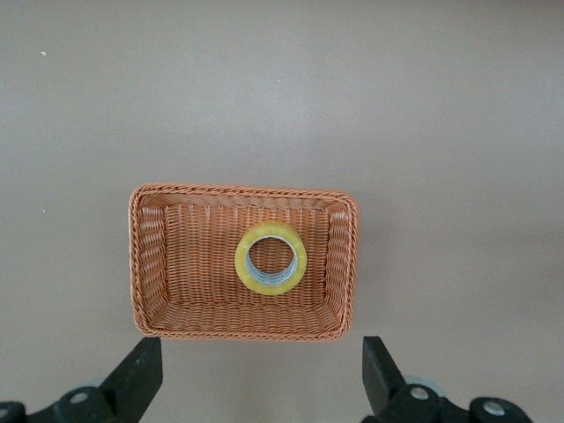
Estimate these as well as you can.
**Question:** How much distance separates the camera from the brown basket at x=151, y=265 (meters)? Digits only.
**Answer:** 0.545

**Question:** please estimate depth for point x=79, y=197
I need it in meters. Digits only.
**Answer:** 0.553

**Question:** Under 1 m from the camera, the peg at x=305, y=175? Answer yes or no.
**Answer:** not found

**Question:** Straight-line distance, the tape at x=270, y=257 to point x=18, y=32 (meters)? Digits only.
**Answer:** 0.517

**Question:** Need depth of point x=472, y=233 from the camera. I need it in meters. Digits only.
**Answer:** 0.593

